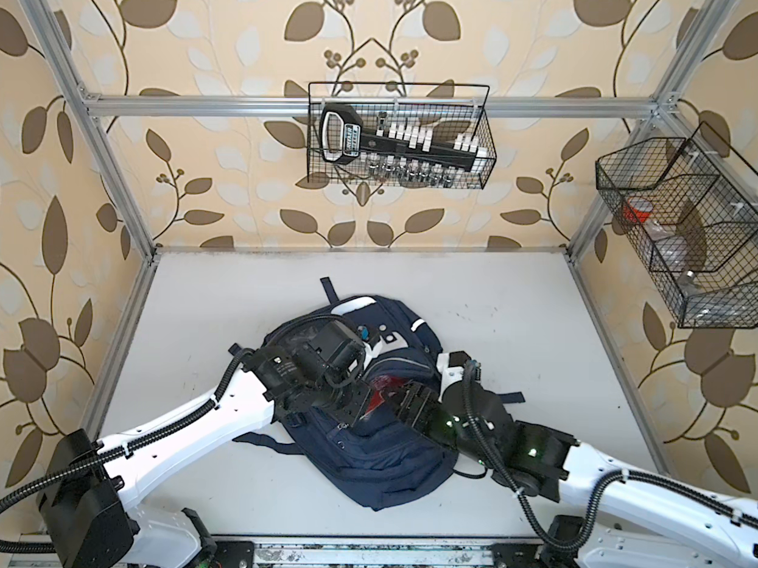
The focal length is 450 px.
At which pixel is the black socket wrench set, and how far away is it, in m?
(381, 145), 0.865 m
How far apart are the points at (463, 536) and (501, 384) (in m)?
0.324
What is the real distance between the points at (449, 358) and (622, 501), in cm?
29.6
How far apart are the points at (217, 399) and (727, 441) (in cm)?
88.1
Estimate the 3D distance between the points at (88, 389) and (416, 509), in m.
0.755
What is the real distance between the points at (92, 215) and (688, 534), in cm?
116.4
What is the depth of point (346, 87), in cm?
92.5
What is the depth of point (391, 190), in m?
1.125
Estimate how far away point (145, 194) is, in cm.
114.1
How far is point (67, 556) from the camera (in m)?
0.421
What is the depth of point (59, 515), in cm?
44.2
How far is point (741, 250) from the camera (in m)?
0.719
